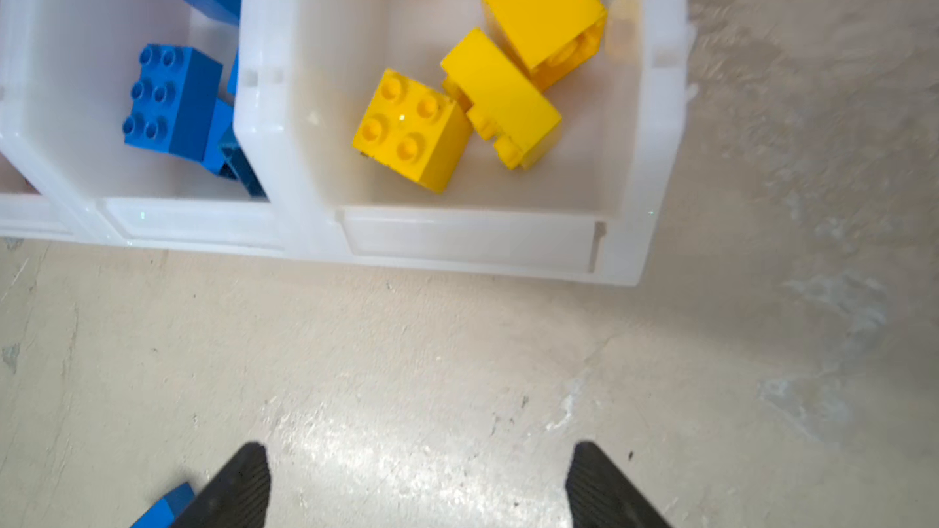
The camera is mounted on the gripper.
- Which side of the yellow brick located at 541,5 would I tap, right or left as seen in the image, to move it closer to the blue lego located at 175,89?
- Right.
- Going left to right through the image, is the yellow brick located at 541,5 the first of the blue lego located at 175,89 and the yellow brick located at 541,5 you would count?
- No.
